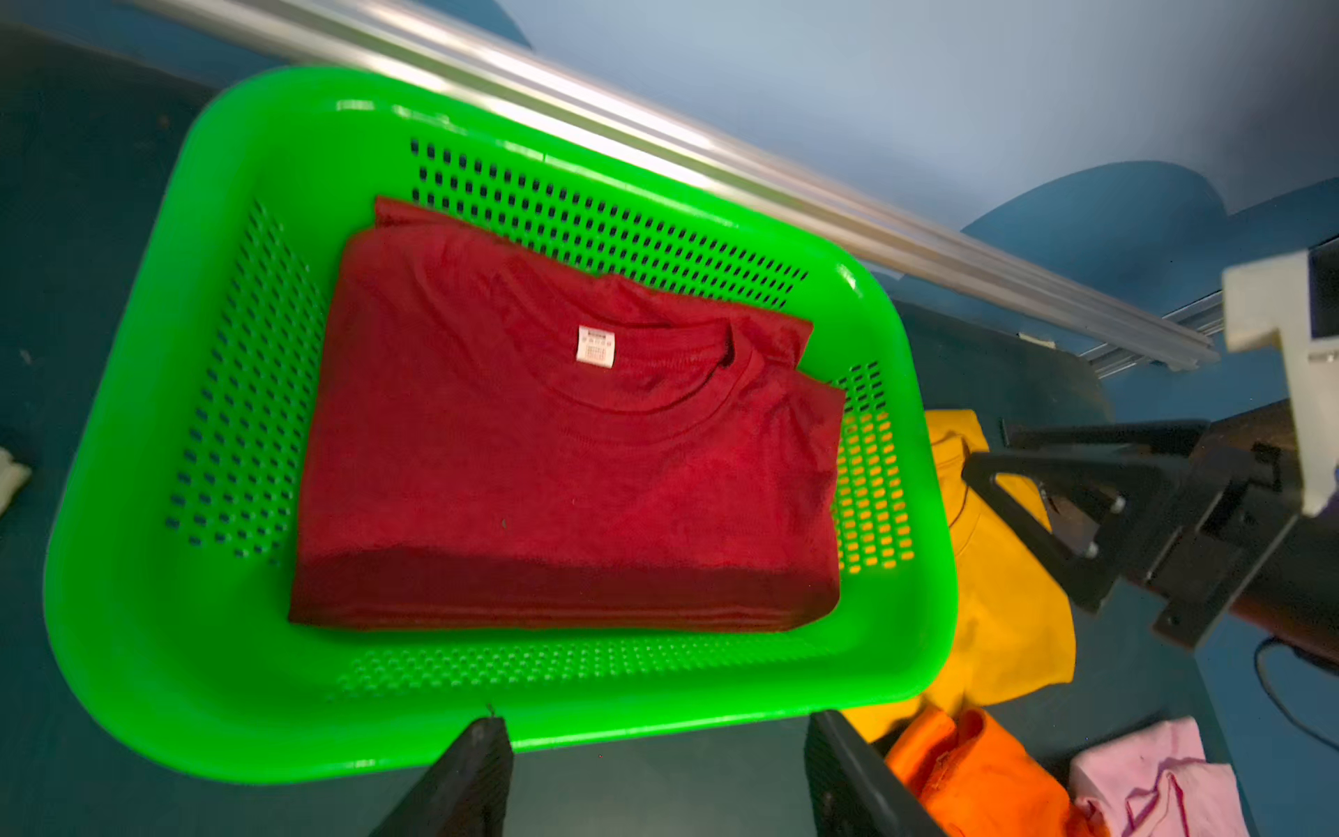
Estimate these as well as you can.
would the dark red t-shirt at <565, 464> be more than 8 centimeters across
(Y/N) Y
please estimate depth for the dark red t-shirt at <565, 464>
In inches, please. The camera is 10.2 inches from the dark red t-shirt at <565, 464>.
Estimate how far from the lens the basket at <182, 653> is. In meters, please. 0.141 meters or so.
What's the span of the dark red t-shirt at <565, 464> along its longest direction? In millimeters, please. It comes to about 299 millimeters.
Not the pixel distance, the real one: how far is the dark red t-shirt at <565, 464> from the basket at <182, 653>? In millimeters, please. ~156 millimeters
